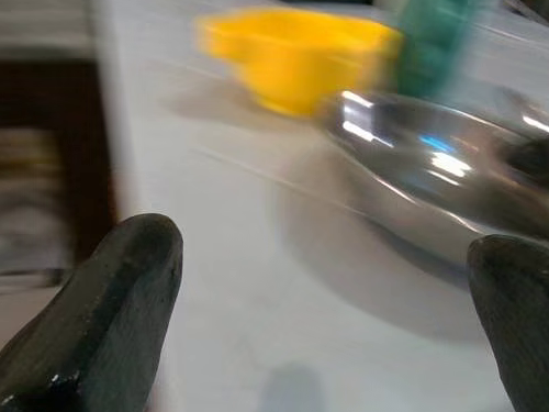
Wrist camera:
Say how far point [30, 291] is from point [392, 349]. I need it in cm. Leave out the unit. 86.1
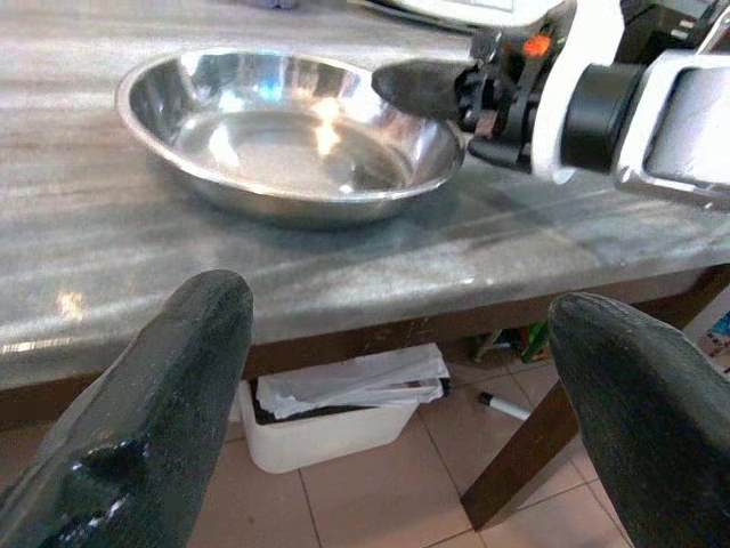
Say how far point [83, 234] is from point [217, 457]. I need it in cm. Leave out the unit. 12.1
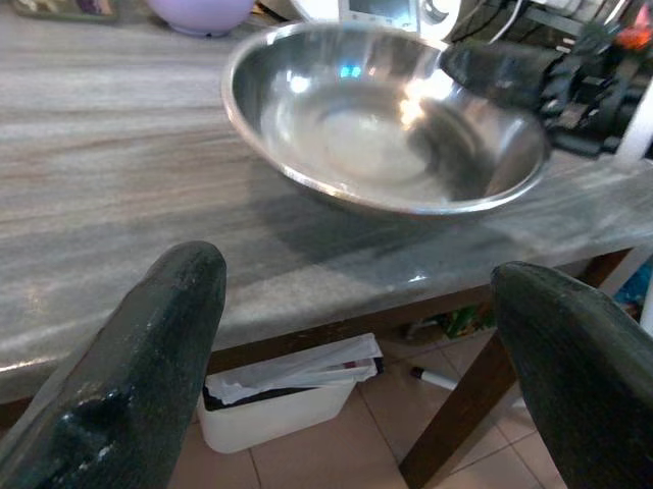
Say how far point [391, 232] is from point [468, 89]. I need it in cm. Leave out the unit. 10.4
